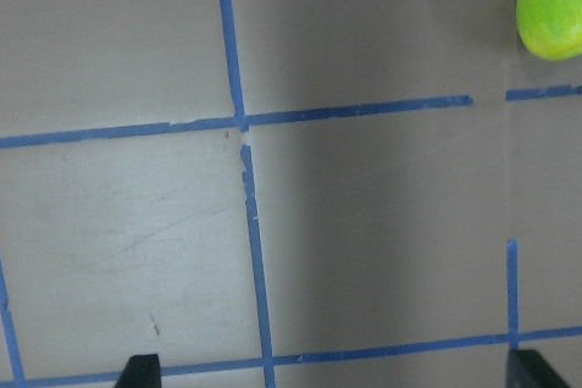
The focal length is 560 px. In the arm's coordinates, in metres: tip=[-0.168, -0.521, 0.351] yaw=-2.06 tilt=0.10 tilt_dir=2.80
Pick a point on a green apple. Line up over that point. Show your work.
Green apple: at (574, 5)
Spot straight below the gripper: (294, 145)
Offset right in the picture ≈ 0.213 m
Offset up in the picture ≈ 0.118 m
Picture right, in the arm's axes = (cos(yaw), sin(yaw)) = (cos(-2.06), sin(-2.06)) = (-0.470, -0.883)
Picture up, in the arm's axes = (-sin(yaw), cos(yaw)) = (0.883, -0.470)
Move = offset right × picture right + offset up × picture up = 0.213 × (-0.470, -0.883) + 0.118 × (0.883, -0.470) = (0.004, -0.244) m
Target = tip + move = (-0.168, -0.521) + (0.004, -0.244) = (-0.164, -0.765) m
Distance to move = √(0.004² + (-0.244)²) = 0.244 m
Lined up to begin with (within 0.02 m)? 0.244 ≥ 0.02, so no
